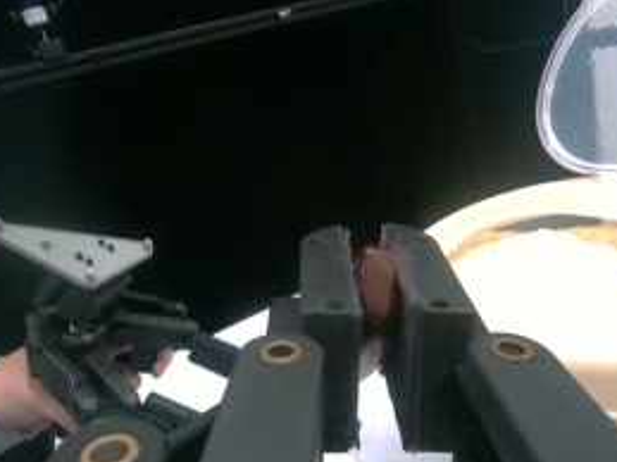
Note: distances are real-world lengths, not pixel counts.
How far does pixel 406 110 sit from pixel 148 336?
4.197 ft

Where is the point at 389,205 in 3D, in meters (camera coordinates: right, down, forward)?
(0.241, -0.074, 1.537)

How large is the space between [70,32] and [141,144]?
257mm

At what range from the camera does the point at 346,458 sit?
0.365m

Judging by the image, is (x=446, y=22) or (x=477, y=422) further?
(x=446, y=22)

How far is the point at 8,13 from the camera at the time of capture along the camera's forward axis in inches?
38.94

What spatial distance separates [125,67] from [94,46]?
0.070m

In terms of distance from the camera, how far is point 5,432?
346 mm

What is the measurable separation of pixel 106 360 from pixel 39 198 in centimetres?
88.9

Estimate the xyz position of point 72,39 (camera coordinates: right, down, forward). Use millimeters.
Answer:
(-471, -384, 1046)

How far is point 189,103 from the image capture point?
1.187 metres

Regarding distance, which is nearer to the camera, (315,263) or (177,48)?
(315,263)

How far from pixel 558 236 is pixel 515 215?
0.094 ft

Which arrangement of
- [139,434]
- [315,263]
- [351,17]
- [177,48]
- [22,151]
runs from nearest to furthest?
[139,434], [315,263], [22,151], [177,48], [351,17]

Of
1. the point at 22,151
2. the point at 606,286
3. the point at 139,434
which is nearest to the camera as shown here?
the point at 139,434

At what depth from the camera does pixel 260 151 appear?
1304 mm

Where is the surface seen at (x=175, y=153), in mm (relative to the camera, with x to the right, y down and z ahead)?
(-306, -178, 1200)

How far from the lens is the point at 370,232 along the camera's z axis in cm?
151.9

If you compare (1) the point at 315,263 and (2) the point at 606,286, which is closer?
(1) the point at 315,263

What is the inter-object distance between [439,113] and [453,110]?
0.055m

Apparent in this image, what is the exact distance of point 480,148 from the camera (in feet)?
4.965

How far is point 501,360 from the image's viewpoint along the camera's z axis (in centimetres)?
6.8

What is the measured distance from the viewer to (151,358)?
1.214 ft
